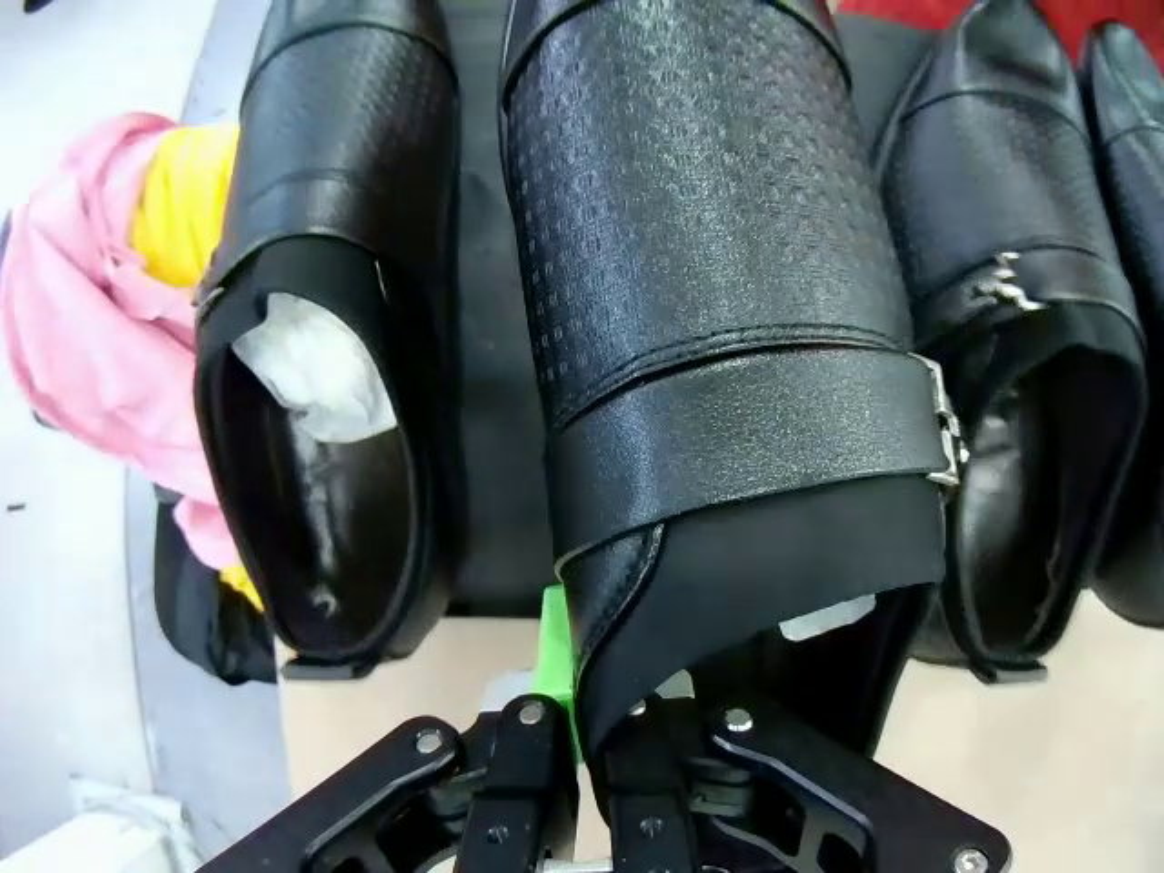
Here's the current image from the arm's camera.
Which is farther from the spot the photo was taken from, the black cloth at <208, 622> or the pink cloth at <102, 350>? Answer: The black cloth
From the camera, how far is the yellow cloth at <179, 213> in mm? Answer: About 495 mm
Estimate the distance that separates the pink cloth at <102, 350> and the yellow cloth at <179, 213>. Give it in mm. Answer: About 159 mm
